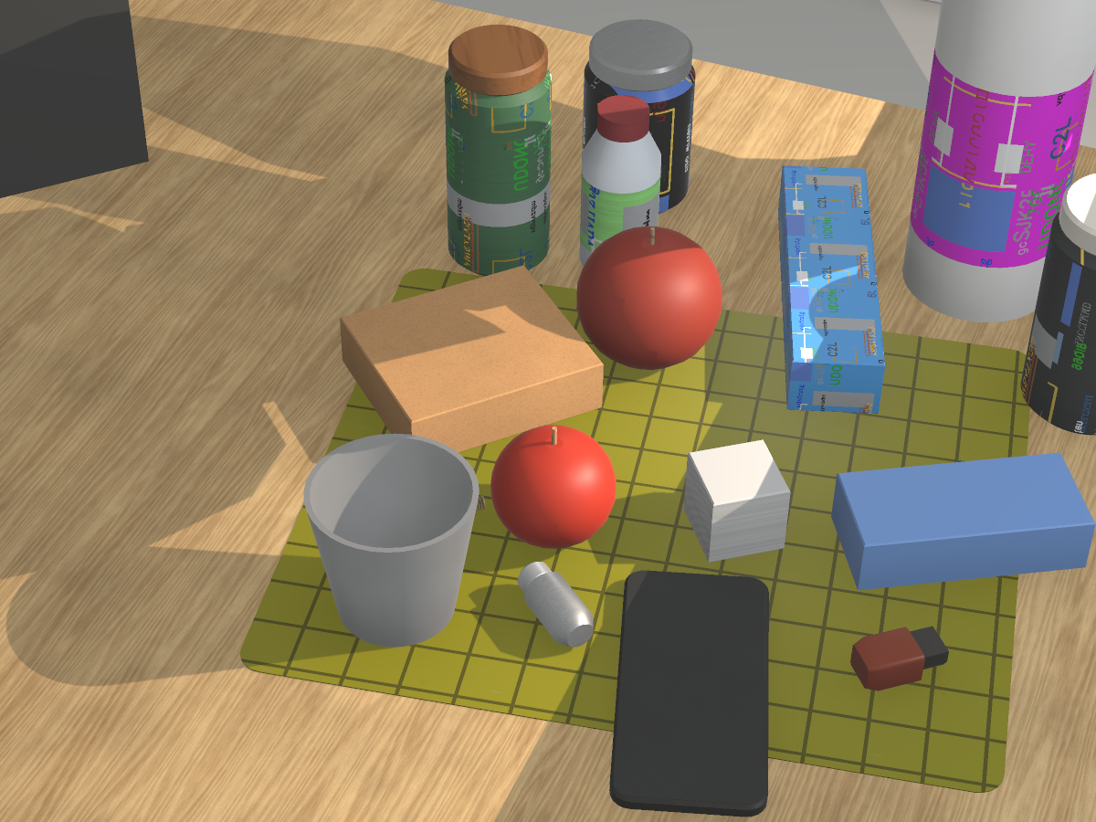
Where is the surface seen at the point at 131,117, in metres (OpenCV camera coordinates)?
(-0.216, -0.152, 1.144)

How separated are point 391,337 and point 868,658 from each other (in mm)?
330

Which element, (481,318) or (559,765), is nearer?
(559,765)

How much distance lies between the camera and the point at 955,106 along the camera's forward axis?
1.22 meters

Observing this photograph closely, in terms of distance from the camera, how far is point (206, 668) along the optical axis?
107.8 centimetres

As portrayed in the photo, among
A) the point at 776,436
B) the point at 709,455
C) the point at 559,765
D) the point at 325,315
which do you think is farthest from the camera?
the point at 325,315

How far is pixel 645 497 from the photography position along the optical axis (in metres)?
1.17

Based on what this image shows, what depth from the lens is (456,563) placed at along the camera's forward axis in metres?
1.06

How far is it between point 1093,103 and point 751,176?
1431mm

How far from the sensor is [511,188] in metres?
1.27

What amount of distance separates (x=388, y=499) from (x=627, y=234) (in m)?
0.23

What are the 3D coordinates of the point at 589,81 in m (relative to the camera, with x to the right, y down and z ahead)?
(0.025, -0.197, 1.323)

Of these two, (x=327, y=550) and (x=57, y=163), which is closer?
(x=327, y=550)

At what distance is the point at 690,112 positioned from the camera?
133.5 cm

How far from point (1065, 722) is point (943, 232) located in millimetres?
327

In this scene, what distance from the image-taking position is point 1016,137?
3.965 feet

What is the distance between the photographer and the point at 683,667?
1070 mm
